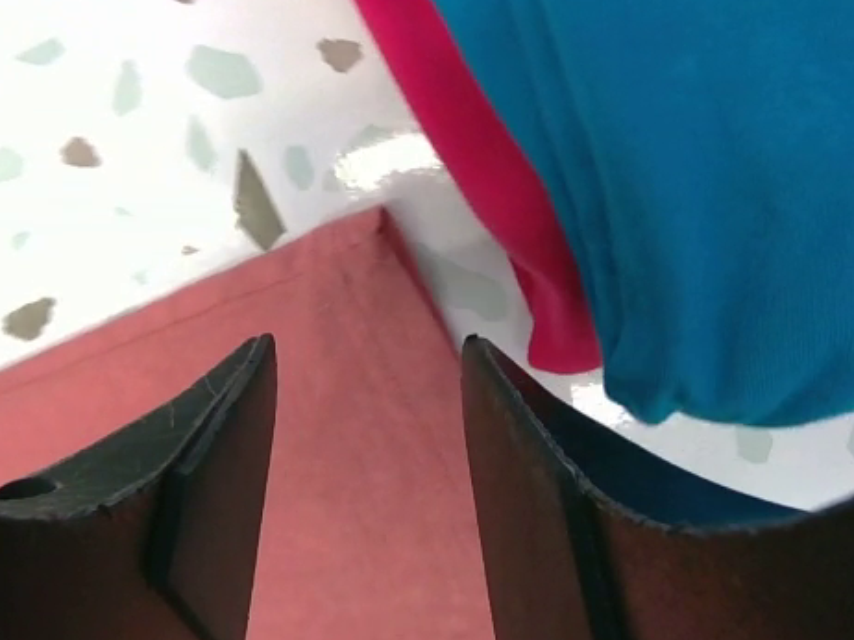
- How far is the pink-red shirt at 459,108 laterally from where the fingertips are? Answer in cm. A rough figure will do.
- Right: 2 centimetres.
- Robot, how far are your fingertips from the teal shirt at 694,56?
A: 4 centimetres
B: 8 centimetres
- B
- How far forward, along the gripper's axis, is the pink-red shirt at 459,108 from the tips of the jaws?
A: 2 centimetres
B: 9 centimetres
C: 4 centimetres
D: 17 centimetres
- C
